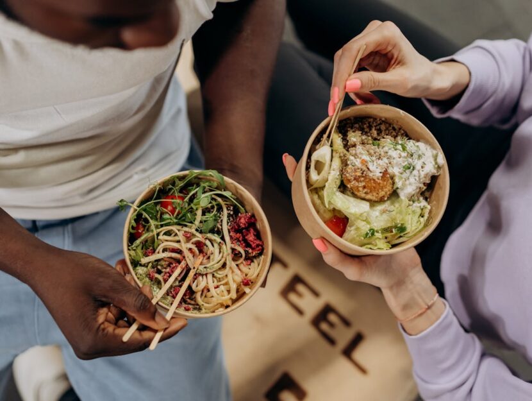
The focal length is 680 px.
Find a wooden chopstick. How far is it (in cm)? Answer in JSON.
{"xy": [340, 104], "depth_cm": 63.1}
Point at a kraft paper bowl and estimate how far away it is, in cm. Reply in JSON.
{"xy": [415, 134], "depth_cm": 64.7}
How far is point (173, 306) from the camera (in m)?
0.649
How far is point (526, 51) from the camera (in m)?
0.863
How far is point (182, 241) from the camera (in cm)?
67.4
